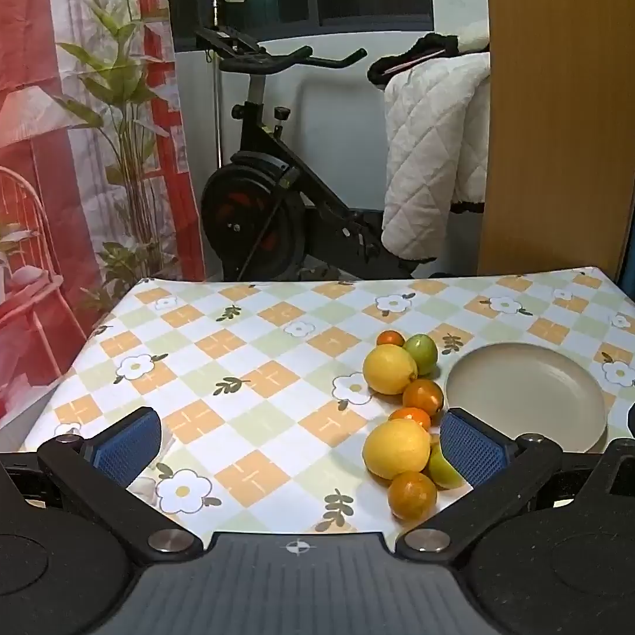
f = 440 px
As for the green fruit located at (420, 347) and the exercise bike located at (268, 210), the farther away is the exercise bike.
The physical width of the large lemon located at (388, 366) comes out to 5.5 centimeters.
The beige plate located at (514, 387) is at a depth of 46.9 centimeters.
